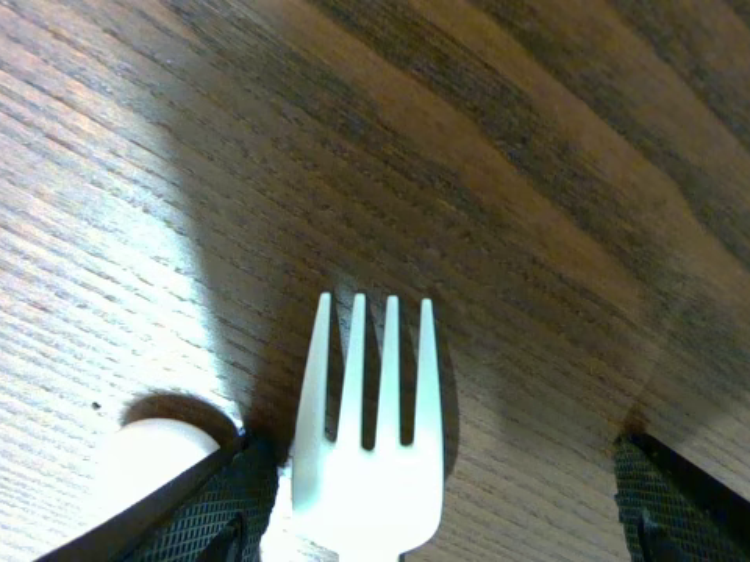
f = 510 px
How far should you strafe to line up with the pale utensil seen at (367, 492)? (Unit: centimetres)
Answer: 1.1 cm to the left.
